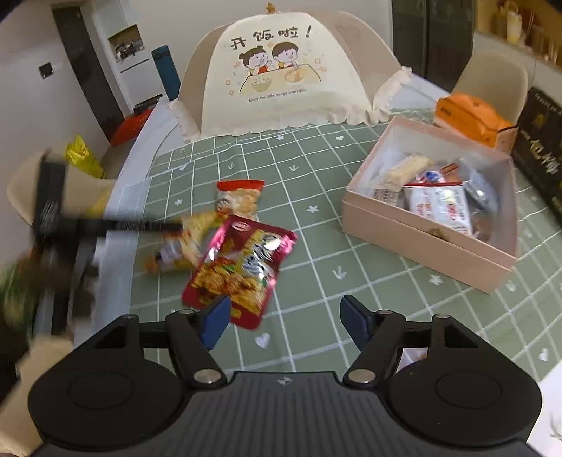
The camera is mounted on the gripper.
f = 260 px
I'm trying to figure out if the orange tissue pack at (471, 117) or the pink box at (421, 239) is closer to the camera. Which? Use a full sentence.
In the comparison between the orange tissue pack at (471, 117) and the pink box at (421, 239), the closer to the camera is the pink box.
Q: distance between the orange tissue pack at (471, 117) and the yellow packet at (185, 242) (cm)? Use a full sentence.
The distance separating the orange tissue pack at (471, 117) and the yellow packet at (185, 242) is roughly 49.8 centimetres.
the yellow packet at (185, 242) vs the teal bottle at (167, 71), which is further away
Use a full sentence.
Ranking the yellow packet at (185, 242) and the teal bottle at (167, 71) by depth, the farther comes out as the teal bottle.
Depth reading at the smaller red-topped packet at (239, 198) (cm)? Use a full sentence.
The range from the camera to the smaller red-topped packet at (239, 198) is 35.7 centimetres.
Let me know the depth of point (332, 190). Measure in cm. Tell me briefly.
Point (332, 190) sits 35.8 centimetres from the camera.
